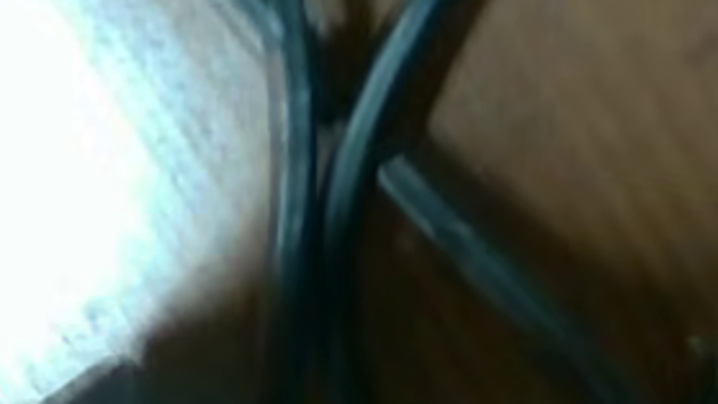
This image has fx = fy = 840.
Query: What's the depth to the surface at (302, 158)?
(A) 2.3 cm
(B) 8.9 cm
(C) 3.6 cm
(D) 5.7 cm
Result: B
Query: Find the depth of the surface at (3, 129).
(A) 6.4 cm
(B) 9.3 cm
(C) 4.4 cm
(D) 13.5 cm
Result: B
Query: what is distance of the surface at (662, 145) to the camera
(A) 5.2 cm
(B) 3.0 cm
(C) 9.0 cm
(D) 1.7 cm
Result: C
